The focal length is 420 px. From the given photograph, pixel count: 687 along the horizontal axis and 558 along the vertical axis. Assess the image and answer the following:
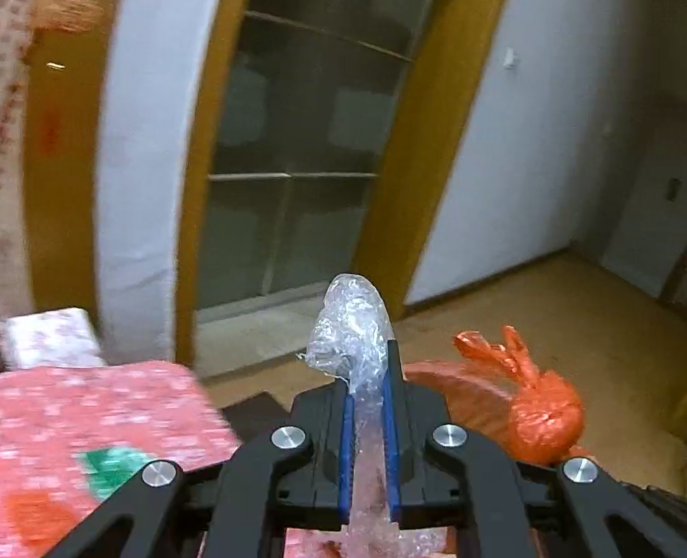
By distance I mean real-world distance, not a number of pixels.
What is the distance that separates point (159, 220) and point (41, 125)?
35.6 centimetres

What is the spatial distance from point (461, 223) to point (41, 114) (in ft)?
5.519

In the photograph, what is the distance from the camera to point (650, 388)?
5.998ft

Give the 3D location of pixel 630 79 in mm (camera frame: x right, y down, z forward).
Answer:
(2456, -1686, 2686)

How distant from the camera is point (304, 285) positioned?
182.0 cm

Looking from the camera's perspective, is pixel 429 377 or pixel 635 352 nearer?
pixel 429 377

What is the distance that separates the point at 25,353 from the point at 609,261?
4.910 m

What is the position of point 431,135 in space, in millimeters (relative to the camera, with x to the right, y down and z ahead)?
(332, -548, 1516)

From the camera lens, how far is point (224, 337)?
1.503 m

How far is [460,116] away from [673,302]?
3268mm

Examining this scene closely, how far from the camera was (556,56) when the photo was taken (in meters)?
1.697

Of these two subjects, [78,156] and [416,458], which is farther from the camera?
[78,156]

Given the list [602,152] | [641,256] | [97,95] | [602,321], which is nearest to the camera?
[97,95]

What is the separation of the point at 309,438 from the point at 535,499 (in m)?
0.046

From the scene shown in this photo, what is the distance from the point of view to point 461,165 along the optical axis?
161.5cm

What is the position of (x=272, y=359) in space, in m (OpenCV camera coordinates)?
(-0.257, 0.290, 1.485)

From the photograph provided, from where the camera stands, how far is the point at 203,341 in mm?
1451

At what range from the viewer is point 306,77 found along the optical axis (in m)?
1.265

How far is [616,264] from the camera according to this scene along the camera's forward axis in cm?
395.8

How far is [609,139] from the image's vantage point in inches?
116.73

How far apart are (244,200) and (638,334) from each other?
2.734 meters

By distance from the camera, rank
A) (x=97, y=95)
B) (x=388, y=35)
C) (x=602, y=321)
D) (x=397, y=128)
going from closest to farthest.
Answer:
(x=97, y=95) < (x=388, y=35) < (x=397, y=128) < (x=602, y=321)

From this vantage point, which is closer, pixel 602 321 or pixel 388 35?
pixel 388 35
